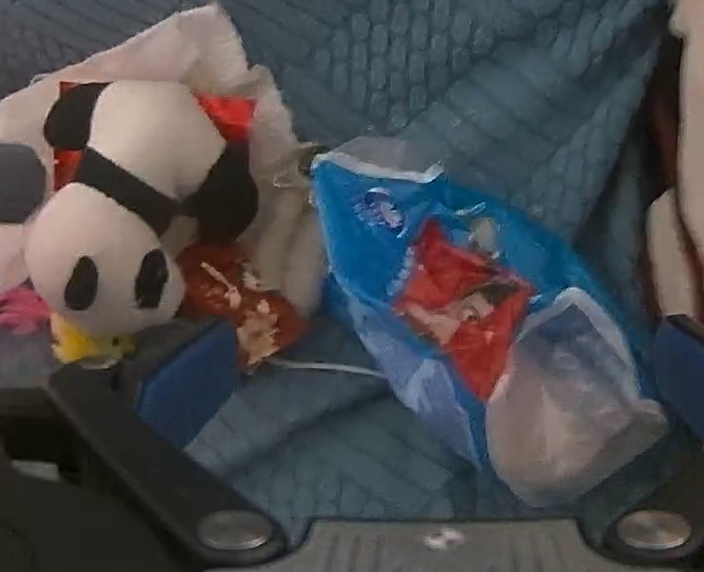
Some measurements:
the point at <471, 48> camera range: 11.4 inches
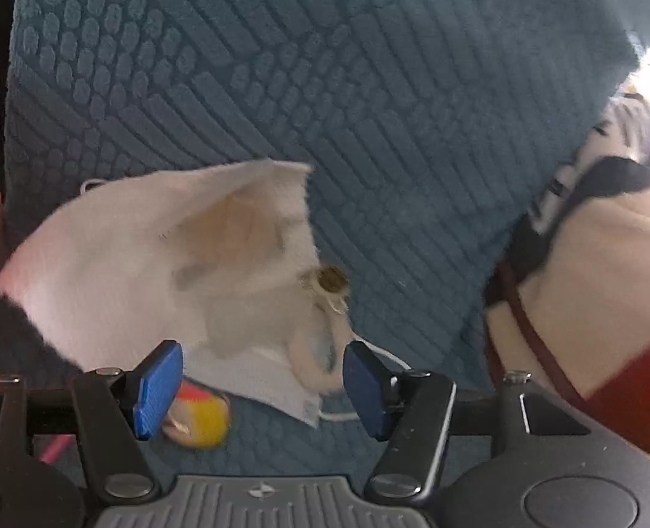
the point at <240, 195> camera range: 9.3 inches
